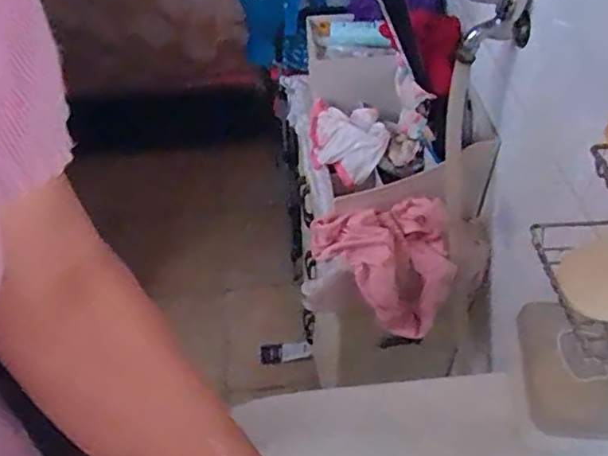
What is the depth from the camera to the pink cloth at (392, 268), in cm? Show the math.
Edges: (312, 258), (450, 258)
Physical size across the view ≈ 19.1 cm
Size in pixels = 450 - 312 = 138 px
Focal length ≈ 580 px
Distance from the camera = focal length · physical size / size in pixels = 580 · 19.1 / 138 = 80.3 cm
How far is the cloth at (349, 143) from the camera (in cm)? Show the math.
Edges: (353, 110), (353, 187)
Physical size across the view ≈ 11.6 cm
Size in pixels = 187 - 110 = 77 px
Distance from the camera = focal length · physical size / size in pixels = 580 · 11.6 / 77 = 87.4 cm
